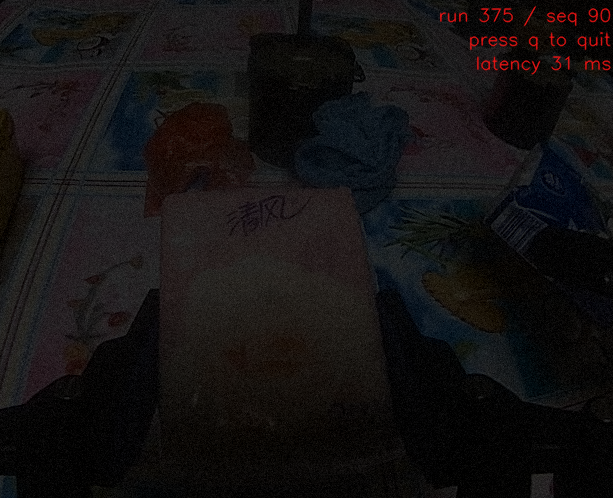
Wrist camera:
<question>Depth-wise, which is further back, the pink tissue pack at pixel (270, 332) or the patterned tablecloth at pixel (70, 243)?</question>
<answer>The patterned tablecloth</answer>
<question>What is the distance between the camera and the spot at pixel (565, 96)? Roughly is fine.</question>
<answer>280 millimeters</answer>
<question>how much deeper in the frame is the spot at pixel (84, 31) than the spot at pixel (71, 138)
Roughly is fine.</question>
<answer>114 millimeters</answer>
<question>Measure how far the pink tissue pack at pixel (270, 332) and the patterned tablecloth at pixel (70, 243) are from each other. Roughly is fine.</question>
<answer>148 millimeters</answer>
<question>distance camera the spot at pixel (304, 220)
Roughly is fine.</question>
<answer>125 millimeters</answer>
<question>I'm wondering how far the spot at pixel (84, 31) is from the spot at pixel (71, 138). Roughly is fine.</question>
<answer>196 millimeters</answer>
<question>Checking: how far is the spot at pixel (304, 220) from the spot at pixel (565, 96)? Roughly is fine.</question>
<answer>268 millimeters</answer>
